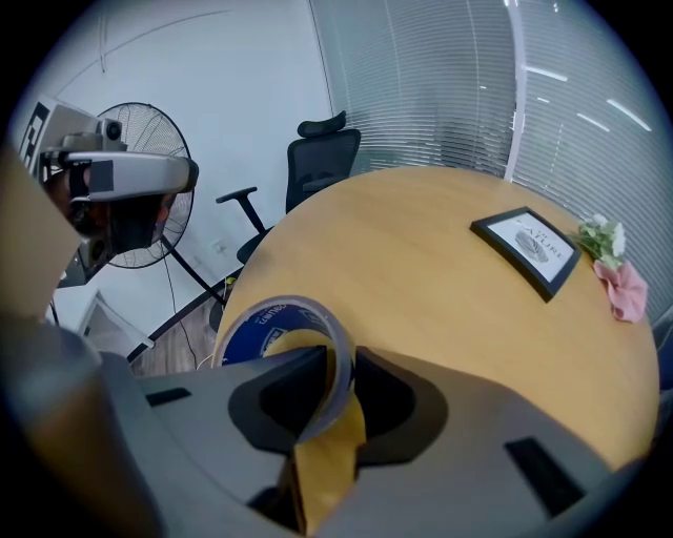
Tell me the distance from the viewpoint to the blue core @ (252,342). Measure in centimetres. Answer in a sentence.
The z-distance from the camera to the blue core @ (252,342) is 11.7 centimetres.
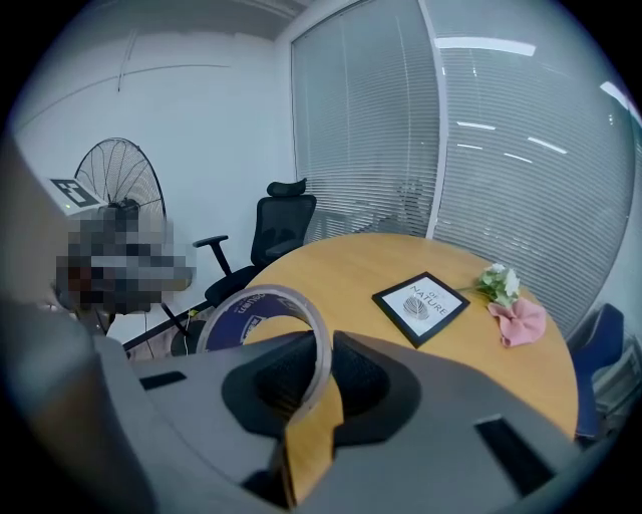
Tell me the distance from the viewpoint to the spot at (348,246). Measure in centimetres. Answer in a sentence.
The z-distance from the camera to the spot at (348,246) is 61.1 centimetres.
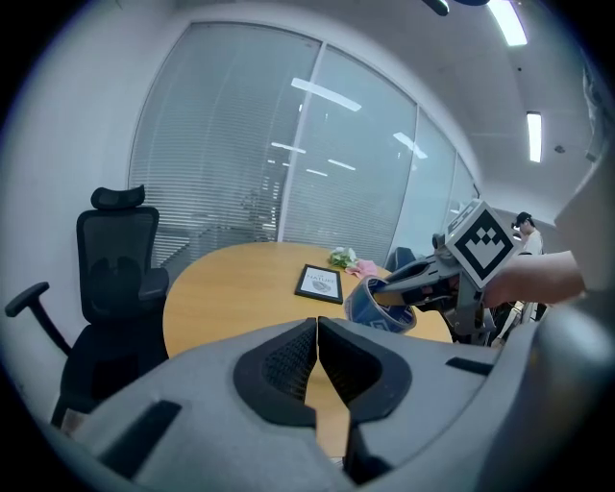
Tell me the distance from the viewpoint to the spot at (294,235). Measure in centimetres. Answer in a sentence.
The z-distance from the camera to the spot at (294,235) is 97.7 centimetres.
